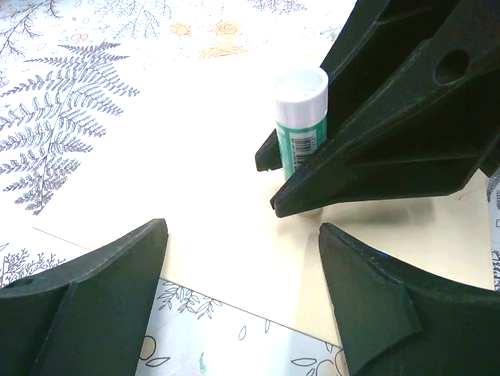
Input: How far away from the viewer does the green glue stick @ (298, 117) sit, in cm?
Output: ~10.2 centimetres
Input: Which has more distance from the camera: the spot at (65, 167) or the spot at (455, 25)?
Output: the spot at (65, 167)
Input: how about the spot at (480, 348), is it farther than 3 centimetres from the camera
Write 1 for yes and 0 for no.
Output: 1
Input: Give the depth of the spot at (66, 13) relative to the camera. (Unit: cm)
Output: ~26.6 centimetres
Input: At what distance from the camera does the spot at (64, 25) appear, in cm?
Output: ~25.5 centimetres
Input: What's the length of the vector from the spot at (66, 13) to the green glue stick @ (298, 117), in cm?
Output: ~27.2 centimetres
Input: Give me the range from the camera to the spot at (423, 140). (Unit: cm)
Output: ~11.2 centimetres
